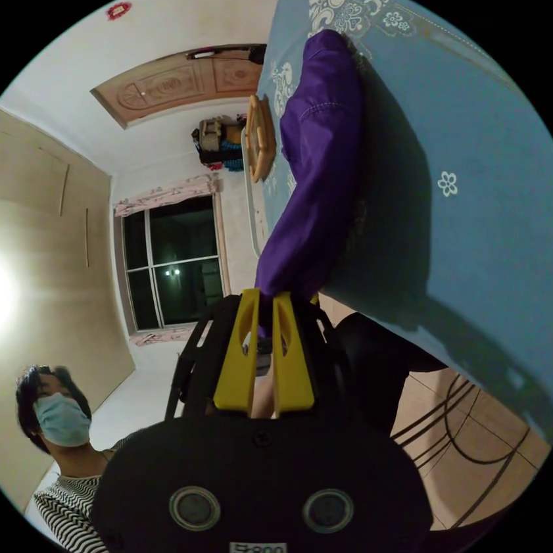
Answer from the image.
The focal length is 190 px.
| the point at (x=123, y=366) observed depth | 2.59 meters |
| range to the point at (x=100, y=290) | 2.41 meters |
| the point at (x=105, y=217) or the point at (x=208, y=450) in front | The point at (x=208, y=450) |
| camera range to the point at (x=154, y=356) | 2.96 meters |
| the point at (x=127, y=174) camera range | 2.69 meters |
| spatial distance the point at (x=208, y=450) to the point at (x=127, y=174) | 4.54 meters |
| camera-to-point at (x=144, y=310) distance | 3.19 meters |
